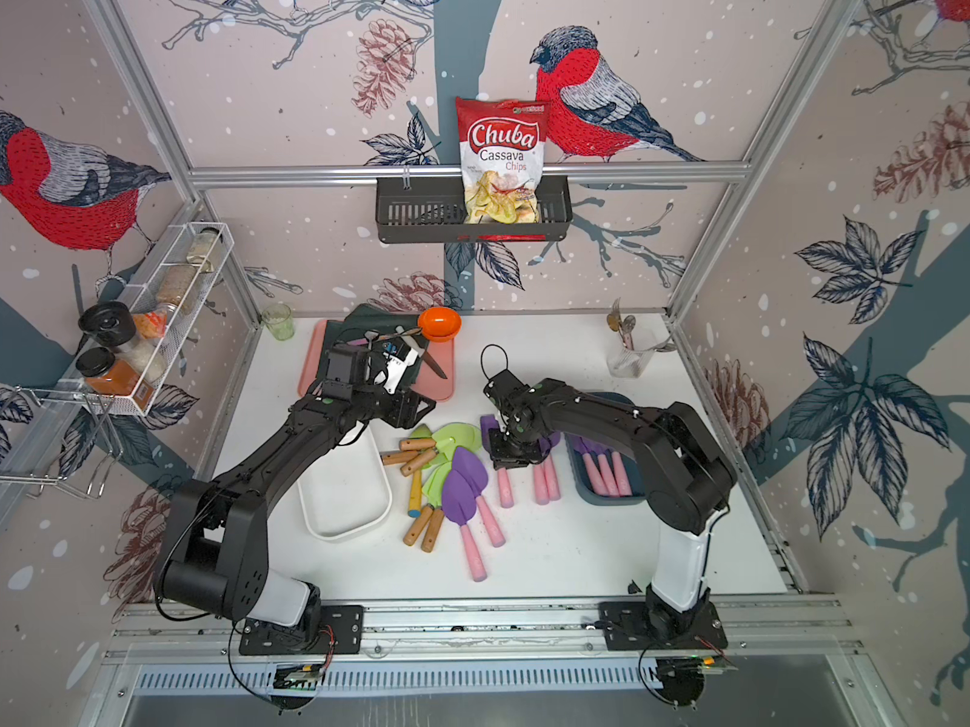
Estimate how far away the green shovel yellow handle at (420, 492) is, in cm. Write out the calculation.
Endpoints: (420, 469), (420, 516)
Real size ≈ 9.5 cm
Size in pixels = 516 - 469 = 47 px
Focal length ≈ 440 px
Distance from the camera = focal length · real size / size in pixels = 440 · 9.5 / 47 = 88.9 cm
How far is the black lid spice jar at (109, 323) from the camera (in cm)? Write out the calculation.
Endpoints: (91, 305), (127, 341)
Real size ≈ 7.5 cm
Size in pixels = √((127 - 91)² + (341 - 305)²) = 51 px
Distance from the camera = focal length · real size / size in pixels = 440 · 7.5 / 51 = 64.7 cm
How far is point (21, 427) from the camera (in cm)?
59.4
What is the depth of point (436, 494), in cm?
88.6
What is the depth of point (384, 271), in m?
1.18
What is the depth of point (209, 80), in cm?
82.3
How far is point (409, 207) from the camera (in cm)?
96.3
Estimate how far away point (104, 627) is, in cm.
75.2
